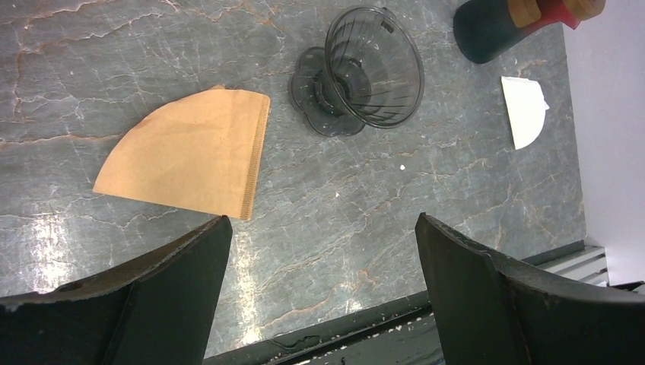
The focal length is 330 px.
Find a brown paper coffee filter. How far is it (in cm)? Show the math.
Position in the image: (182, 163)
Edge pixels: (171, 205), (190, 95)
Span in the image = sqrt((190 - 171)^2 + (205 - 95)^2) = 112 px
Actual span ≈ 9.0 cm
Depth = focal length * actual span / span in the image = 330 * 9.0 / 112 = 26.5 cm
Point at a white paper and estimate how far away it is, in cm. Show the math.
Position in the image: (527, 106)
Edge pixels: (521, 78), (534, 140)
Span in the image = sqrt((534 - 521)^2 + (140 - 78)^2) = 63 px
Actual span ≈ 10.6 cm
Depth = focal length * actual span / span in the image = 330 * 10.6 / 63 = 55.5 cm
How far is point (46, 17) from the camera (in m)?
0.229
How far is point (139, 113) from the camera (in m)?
0.254
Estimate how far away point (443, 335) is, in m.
0.118
